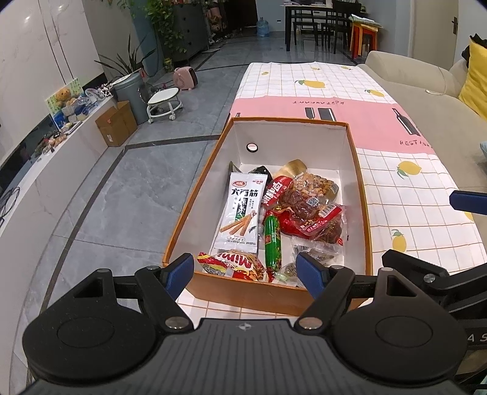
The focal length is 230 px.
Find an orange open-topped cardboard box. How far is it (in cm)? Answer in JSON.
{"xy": [364, 210], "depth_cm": 23.3}
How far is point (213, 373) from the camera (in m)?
0.042
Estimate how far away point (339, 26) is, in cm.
234.3
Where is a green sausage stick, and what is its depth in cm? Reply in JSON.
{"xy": [271, 243], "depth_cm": 30.7}
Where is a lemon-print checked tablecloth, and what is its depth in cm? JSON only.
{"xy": [411, 194], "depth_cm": 36.0}
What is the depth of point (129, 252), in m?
0.824
